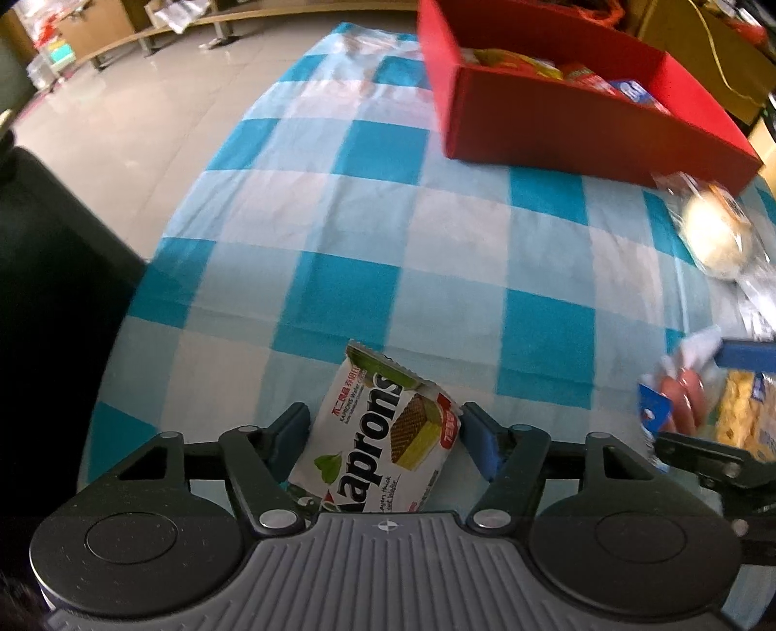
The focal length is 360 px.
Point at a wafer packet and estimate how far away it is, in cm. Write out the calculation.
Position in the image: (383, 432)
Edge pixels: (315, 420), (438, 475)
Size in pixels = √((438 − 315)² + (475 − 420)²) = 135 px
True size ≈ 5.3 cm
Depth = focal length × true size ÷ size in pixels = 360 × 5.3 ÷ 135 = 14.1 cm
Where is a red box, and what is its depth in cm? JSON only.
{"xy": [502, 117], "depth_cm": 16.8}
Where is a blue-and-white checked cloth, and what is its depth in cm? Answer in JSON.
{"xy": [529, 290], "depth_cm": 17.7}
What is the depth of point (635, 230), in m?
0.191
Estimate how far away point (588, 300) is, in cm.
17.5
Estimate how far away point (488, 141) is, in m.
0.186
